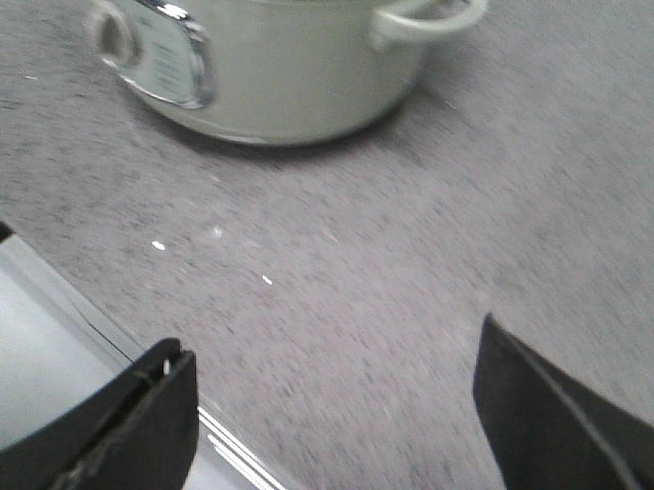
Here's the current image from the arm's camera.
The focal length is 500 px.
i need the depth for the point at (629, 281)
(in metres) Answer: Roughly 0.352 metres
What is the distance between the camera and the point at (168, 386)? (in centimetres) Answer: Roughly 9.8 centimetres
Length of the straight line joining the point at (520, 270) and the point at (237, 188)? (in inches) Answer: Roughly 8.0 inches
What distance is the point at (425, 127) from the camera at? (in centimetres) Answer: Roughly 40.6 centimetres
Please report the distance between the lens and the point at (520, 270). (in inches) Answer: Roughly 13.6 inches
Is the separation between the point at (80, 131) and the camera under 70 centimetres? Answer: Yes
